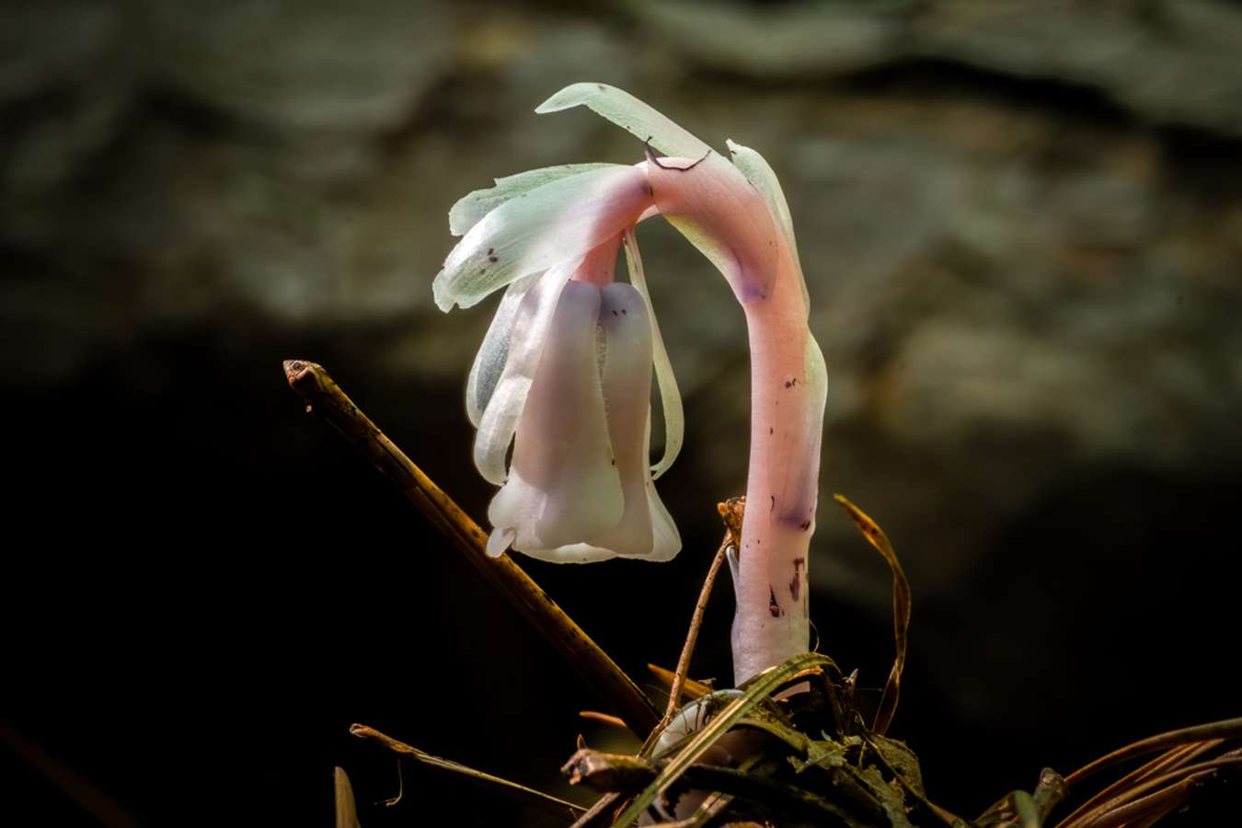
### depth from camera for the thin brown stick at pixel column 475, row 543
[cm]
8.7 cm

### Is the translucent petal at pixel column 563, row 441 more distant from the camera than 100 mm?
no

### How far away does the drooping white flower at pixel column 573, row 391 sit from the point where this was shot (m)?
0.081 m

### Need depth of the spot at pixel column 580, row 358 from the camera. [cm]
8.1 cm

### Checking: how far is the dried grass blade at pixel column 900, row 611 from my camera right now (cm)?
9.7 cm

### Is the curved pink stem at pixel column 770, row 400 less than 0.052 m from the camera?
no

